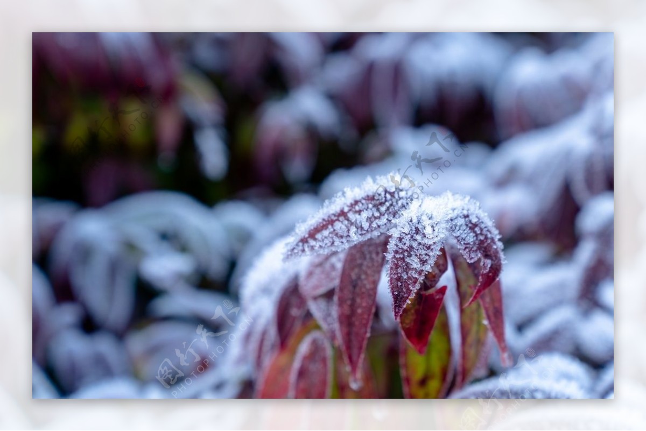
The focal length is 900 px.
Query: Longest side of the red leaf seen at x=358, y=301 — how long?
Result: Roughly 45 mm.
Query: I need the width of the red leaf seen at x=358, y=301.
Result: roughly 13 mm
